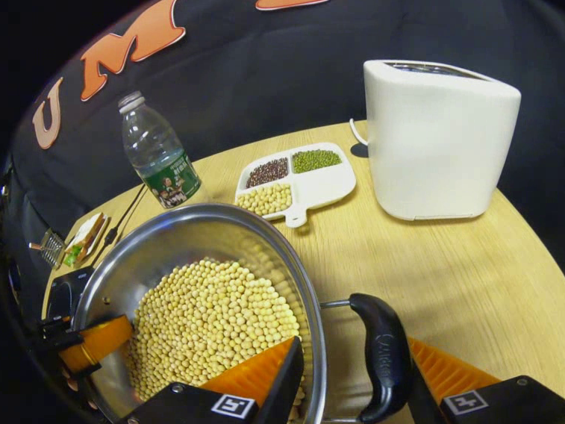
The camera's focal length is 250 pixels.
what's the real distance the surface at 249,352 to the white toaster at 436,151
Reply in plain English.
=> The surface at 249,352 and the white toaster at 436,151 sit about 219 millimetres from each other.
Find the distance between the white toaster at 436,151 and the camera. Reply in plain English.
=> The white toaster at 436,151 has a depth from the camera of 147 millimetres.
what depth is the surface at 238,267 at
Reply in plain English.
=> In camera coordinates, the surface at 238,267 has a depth of 213 millimetres.
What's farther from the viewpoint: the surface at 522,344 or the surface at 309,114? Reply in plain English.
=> Of the pair the surface at 522,344 and the surface at 309,114, the one farther out is the surface at 309,114.
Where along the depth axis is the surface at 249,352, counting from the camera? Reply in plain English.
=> The surface at 249,352 sits 145 millimetres from the camera.
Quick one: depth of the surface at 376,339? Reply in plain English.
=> The image puts the surface at 376,339 at a depth of 94 millimetres.
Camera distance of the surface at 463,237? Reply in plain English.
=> Looking through the camera, the surface at 463,237 is about 173 millimetres away.
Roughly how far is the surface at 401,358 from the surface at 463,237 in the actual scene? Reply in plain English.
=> The distance from the surface at 401,358 to the surface at 463,237 is 155 millimetres.
